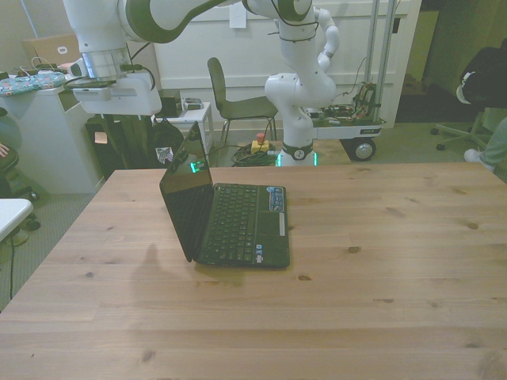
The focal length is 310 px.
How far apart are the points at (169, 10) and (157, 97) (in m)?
0.160
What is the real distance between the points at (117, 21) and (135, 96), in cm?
13.7
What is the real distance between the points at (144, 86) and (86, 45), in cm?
12.2
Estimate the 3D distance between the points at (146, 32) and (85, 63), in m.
0.141
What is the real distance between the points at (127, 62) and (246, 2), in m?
0.424
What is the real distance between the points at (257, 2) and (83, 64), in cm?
48.0
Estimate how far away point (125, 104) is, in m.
0.639
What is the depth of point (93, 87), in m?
0.655
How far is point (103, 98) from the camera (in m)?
0.655
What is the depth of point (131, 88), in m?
0.616
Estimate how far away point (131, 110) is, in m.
0.640
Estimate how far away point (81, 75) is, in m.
0.626
